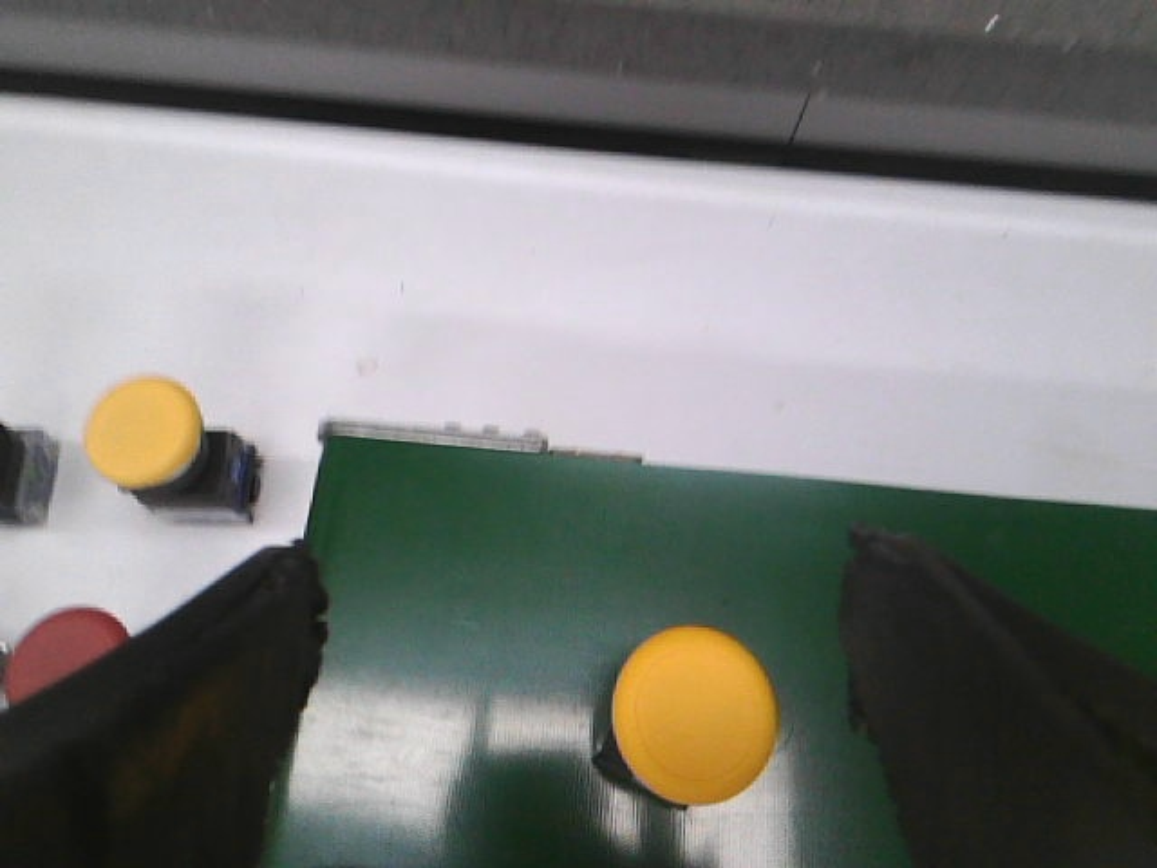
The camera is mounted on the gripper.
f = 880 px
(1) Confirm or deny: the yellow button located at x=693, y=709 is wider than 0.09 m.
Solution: No
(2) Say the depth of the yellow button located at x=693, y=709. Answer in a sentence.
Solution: The scene depth at the yellow button located at x=693, y=709 is 0.200 m.
